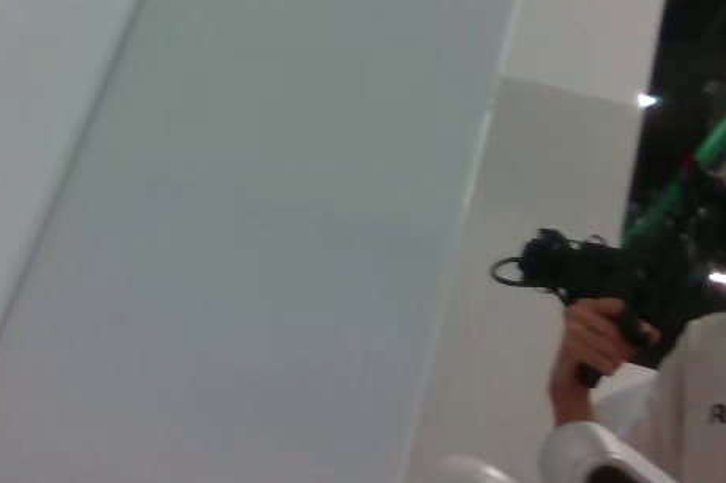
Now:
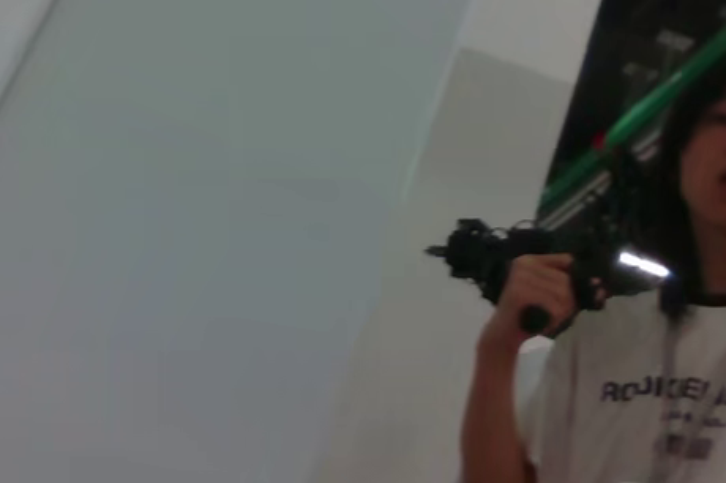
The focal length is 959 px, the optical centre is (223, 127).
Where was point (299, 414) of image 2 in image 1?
[385, 460]
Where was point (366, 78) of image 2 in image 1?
[415, 121]
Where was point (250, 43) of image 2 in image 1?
[297, 101]
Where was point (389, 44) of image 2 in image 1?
[433, 87]
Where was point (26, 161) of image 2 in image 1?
[95, 238]
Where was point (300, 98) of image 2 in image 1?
[352, 148]
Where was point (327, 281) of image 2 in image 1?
[398, 325]
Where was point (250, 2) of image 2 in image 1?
[292, 62]
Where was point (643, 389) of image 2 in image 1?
out of view
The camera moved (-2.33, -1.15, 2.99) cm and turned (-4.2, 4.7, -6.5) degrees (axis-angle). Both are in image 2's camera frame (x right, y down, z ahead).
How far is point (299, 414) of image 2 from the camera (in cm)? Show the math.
Same point in image 1: (385, 460)
Lens distortion: small
Corrected for the turn = (385, 460) rotated by (4.2, -4.7, 6.5) degrees = (269, 392)
Shift in x = 269 - 299 = -30 px
Pixels from centre = 269 - 223 = 46 px
Depth = (focal length * move right - pixels from centre * move ahead) / shift = (959 * (-2.33) - 46 * 2.99) / (-30) = (-2234.47 - 137.54) / (-30) = -2372.01 / (-30) = 79.1 cm
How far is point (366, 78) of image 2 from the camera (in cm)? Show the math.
Same point in image 1: (415, 121)
Lens distortion: small
Corrected for the turn = (415, 121) rotated by (4.2, -4.7, 6.5) degrees = (338, 68)
Shift in x = 338 - 366 = -28 px
Pixels from centre = 338 - 223 = 115 px
Depth = (focal length * move right - pixels from centre * move ahead) / shift = (959 * (-2.33) - 115 * 2.99) / (-28) = (-2234.47 - 343.85) / (-28) = -2578.32 / (-28) = 92.1 cm
